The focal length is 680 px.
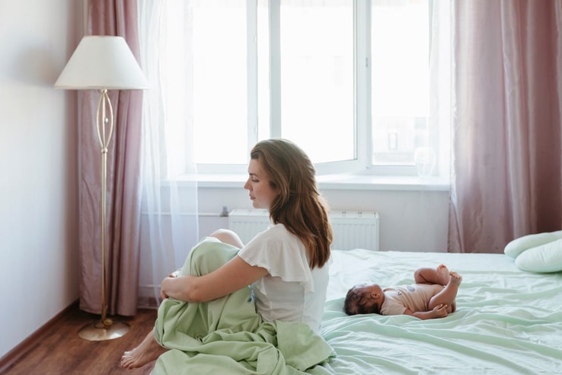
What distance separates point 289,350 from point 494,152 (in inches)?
83.2

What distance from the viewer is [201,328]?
1.92 meters

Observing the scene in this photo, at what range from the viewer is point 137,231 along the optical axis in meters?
3.71

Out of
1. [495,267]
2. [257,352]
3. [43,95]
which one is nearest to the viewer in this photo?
[257,352]

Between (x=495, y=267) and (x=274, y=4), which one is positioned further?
(x=274, y=4)

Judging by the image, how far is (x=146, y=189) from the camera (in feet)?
12.2

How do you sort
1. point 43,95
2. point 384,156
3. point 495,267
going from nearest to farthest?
point 495,267 < point 43,95 < point 384,156

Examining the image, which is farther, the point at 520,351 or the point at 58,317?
the point at 58,317

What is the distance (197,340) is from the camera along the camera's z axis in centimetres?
187

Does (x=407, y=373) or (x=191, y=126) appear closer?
(x=407, y=373)

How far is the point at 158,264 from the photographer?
12.4ft

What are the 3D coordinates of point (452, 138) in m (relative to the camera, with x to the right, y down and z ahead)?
(0.91, -0.26, 3.57)

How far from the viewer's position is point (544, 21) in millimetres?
3481

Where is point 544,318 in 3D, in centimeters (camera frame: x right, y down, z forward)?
(88, 44, 224)

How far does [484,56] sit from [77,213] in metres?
2.39

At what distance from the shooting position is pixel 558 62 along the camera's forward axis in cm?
341

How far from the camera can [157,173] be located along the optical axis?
370 cm

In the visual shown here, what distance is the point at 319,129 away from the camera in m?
3.84

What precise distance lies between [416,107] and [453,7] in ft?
2.01

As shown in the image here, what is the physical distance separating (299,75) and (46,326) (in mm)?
1904

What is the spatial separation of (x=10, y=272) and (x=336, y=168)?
1786 mm

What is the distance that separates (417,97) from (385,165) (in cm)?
44

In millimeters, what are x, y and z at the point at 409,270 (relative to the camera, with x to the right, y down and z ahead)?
(530, 344, 2781)
